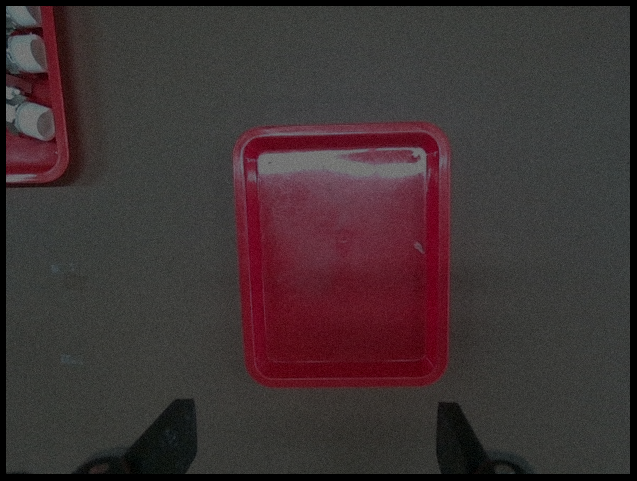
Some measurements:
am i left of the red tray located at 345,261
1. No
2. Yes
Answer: 2
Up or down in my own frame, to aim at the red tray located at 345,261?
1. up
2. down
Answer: 1
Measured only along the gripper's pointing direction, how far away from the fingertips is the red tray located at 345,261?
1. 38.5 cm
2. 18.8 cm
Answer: 1
